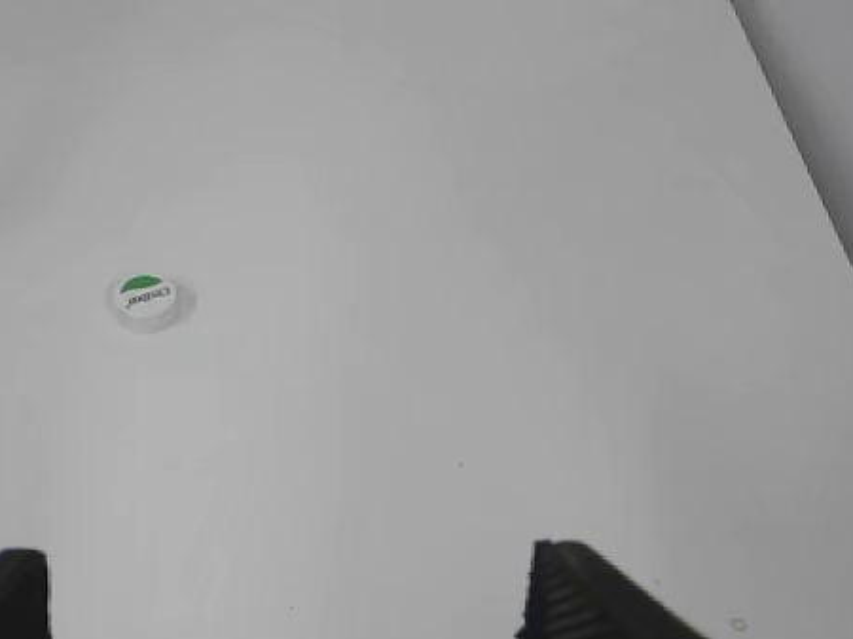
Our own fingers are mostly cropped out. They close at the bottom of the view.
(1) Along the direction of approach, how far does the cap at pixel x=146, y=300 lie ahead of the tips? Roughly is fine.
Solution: 337mm.
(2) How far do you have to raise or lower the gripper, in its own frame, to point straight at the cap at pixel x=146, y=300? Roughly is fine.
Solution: Down 60mm.
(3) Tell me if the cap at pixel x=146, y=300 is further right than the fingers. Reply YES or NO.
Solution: NO.
